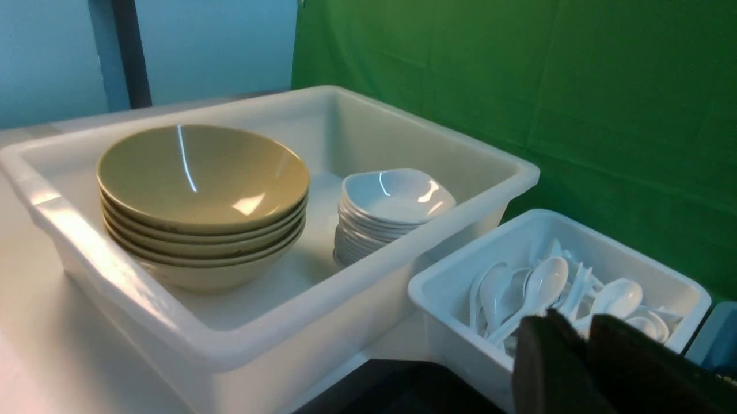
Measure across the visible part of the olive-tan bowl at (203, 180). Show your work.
True span ≈ 21.4 cm
Edge pixels: (98, 179), (308, 179)
Span in pixels = 308 − 98 = 210 px
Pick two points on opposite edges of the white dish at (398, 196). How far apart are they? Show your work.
True span ≈ 12.4 cm
Edge pixels: (346, 196), (452, 196)
Span in pixels = 452 − 346 = 106 px
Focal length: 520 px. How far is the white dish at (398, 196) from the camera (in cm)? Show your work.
Depth = focal length × true span ÷ span in pixels = 520 × 12.4 ÷ 106 = 60.8 cm
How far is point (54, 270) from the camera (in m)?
0.608
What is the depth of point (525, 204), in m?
0.745
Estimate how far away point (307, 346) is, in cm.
46.8
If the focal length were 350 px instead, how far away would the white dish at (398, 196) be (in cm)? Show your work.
Depth = focal length × true span ÷ span in pixels = 350 × 12.4 ÷ 106 = 40.9 cm
